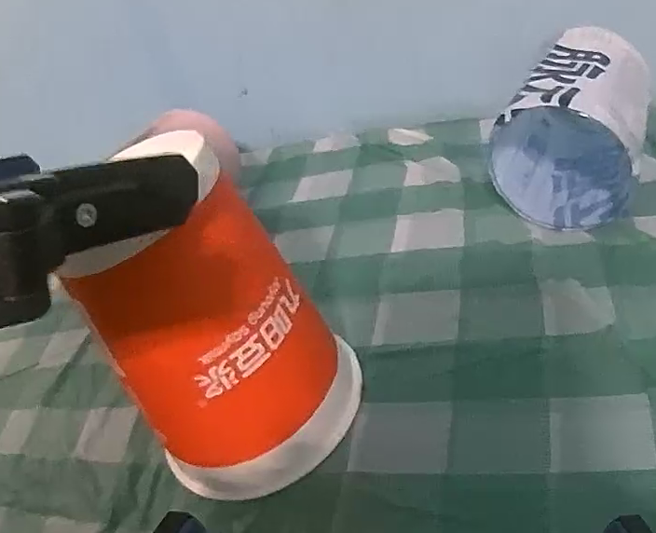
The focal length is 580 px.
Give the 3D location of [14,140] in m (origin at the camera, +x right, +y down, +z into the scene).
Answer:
(-0.296, -0.130, 0.480)

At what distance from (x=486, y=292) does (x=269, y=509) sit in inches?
4.93

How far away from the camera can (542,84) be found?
0.234 meters

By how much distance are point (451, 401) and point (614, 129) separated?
0.416 ft

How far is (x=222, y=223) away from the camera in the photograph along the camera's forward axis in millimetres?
166

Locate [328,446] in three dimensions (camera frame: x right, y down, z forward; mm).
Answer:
(-1, 64, 199)

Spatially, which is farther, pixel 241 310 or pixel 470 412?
pixel 470 412

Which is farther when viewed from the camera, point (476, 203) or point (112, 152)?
point (112, 152)

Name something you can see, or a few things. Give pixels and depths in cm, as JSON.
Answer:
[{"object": "blue-and-white cup", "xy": [567, 142], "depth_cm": 22.8}]

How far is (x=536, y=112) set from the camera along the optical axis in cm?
22.1

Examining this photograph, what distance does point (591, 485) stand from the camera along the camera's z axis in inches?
6.11

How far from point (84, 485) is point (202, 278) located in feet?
0.437

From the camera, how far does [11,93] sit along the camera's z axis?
44.6cm

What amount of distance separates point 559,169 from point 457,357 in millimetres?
103

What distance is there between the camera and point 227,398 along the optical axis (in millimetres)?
175

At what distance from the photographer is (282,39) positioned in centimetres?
37.1

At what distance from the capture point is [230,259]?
16.8 cm

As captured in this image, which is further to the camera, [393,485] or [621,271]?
[621,271]
